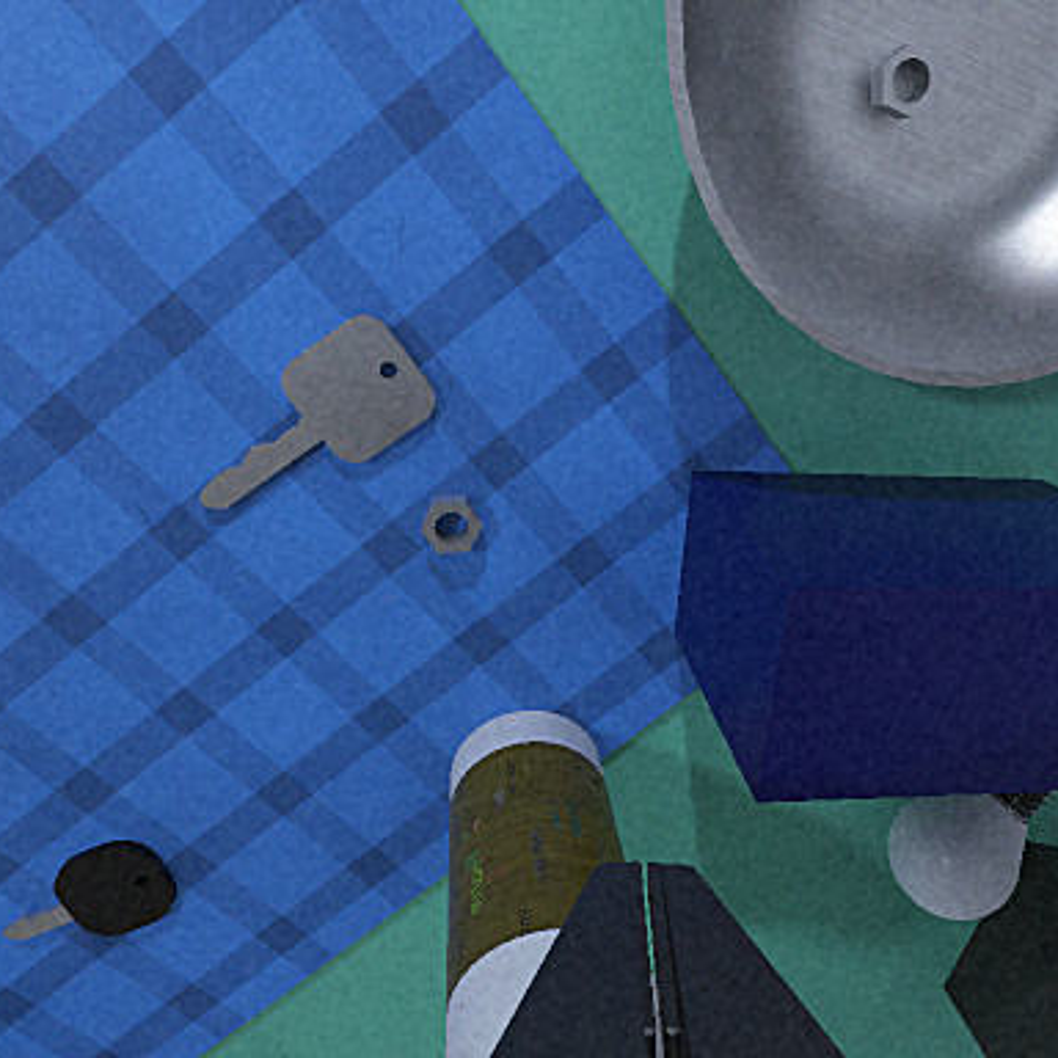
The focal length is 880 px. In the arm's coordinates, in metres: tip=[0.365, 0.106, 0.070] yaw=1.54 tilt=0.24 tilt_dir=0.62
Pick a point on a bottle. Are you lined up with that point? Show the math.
Bottle: at (519, 863)
Spot straight below the gripper: (563, 576)
Gap right in the image ~ -0.016 m
Gap up in the image ~ -0.041 m
Image right, in the arm's axes = (cos(yaw), sin(yaw)) = (cos(1.54), sin(1.54)) = (0.031, 1.000)
Image up, in the arm's axes = (-sin(yaw), cos(yaw)) = (-1.000, 0.031)
Move = gap right * image right + gap up * image up = -0.016 * (0.031, 1.000) + (-0.041) * (-1.000, 0.031) = (0.041, -0.017) m
Goal = tip + move = (0.365, 0.106) + (0.041, -0.017) = (0.406, 0.089) m
Distance to move = sqrt(0.041**2 + (-0.017)**2) = 0.044 m
Lined up (within 0.02 m)? 0.044 >= 0.02, so no
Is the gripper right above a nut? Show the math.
Nut: at (444, 538)
Spot straight below the gripper: (563, 576)
Gap right in the image ~ -0.030 m
Gap up in the image ~ 0.013 m
Image right, in the arm's axes = (cos(yaw), sin(yaw)) = (cos(1.54), sin(1.54)) = (0.031, 1.000)
Image up, in the arm's axes = (-sin(yaw), cos(yaw)) = (-1.000, 0.031)
Move = gap right * image right + gap up * image up = -0.030 * (0.031, 1.000) + 0.013 * (-1.000, 0.031) = (-0.014, -0.030) m
Goal = tip + move = (0.365, 0.106) + (-0.014, -0.030) = (0.351, 0.076) m
Distance to move = sqrt((-0.014)**2 + (-0.030)**2) = 0.033 m
Lined up (within 0.02 m)? 0.033 >= 0.02, so no
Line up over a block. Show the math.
Block: at (949, 637)
Spot straight below the gripper: (563, 576)
Gap right in the image ~ 0.066 m
Gap up in the image ~ 0.015 m (measured in the arm's xy plane; from this camera angle, the point appears below the landing spot)
Image right, in the arm's axes = (cos(yaw), sin(yaw)) = (cos(1.54), sin(1.54)) = (0.031, 1.000)
Image up, in the arm's axes = (-sin(yaw), cos(yaw)) = (-1.000, 0.031)
Move = gap right * image right + gap up * image up = 0.066 * (0.031, 1.000) + 0.015 * (-1.000, 0.031) = (-0.013, 0.066) m
Goal = tip + move = (0.365, 0.106) + (-0.013, 0.066) = (0.352, 0.172) m
Distance to move = sqrt((-0.013)**2 + 0.066**2) = 0.067 m
Lined up to begin with (within 0.02 m)? 0.067 >= 0.02, so no
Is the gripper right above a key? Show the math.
Key: at (337, 406)
Spot straight below the gripper: (563, 576)
Gap right in the image ~ -0.053 m
Gap up in the image ~ 0.046 m
Image right, in the arm's axes = (cos(yaw), sin(yaw)) = (cos(1.54), sin(1.54)) = (0.031, 1.000)
Image up, in the arm's axes = (-sin(yaw), cos(yaw)) = (-1.000, 0.031)
Move = gap right * image right + gap up * image up = -0.053 * (0.031, 1.000) + 0.046 * (-1.000, 0.031) = (-0.048, -0.052) m
Goal = tip + move = (0.365, 0.106) + (-0.048, -0.052) = (0.317, 0.054) m
Distance to move = sqrt((-0.048)**2 + (-0.052)**2) = 0.071 m
Lined up (within 0.02 m)? 0.071 >= 0.02, so no
